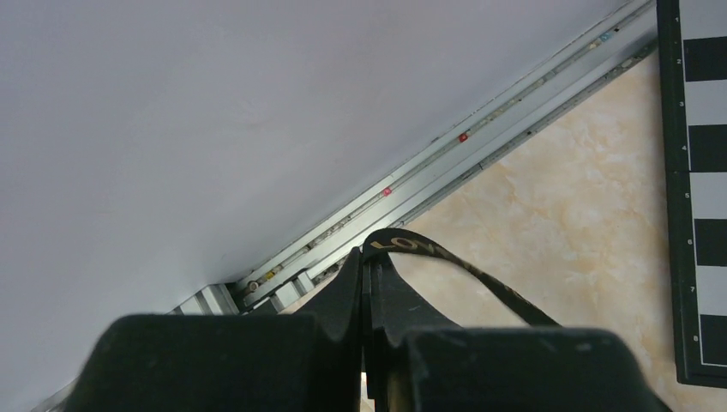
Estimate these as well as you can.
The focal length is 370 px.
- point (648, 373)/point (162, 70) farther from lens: Point (648, 373).
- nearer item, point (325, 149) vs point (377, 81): Point (377, 81).
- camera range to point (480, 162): 362 mm.
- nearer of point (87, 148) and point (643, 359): Point (87, 148).
